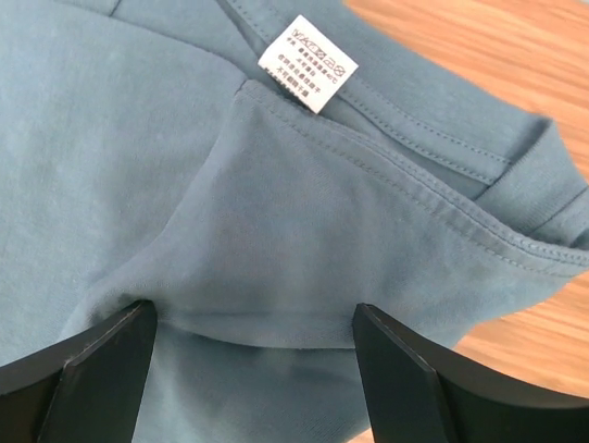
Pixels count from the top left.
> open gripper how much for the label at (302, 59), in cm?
Approx. 2.6 cm.
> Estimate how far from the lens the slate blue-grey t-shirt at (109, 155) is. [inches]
Approx. 5.6 in.
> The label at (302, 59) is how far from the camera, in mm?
Approx. 139 mm.
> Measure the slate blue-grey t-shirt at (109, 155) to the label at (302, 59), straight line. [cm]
Approx. 7.2 cm.
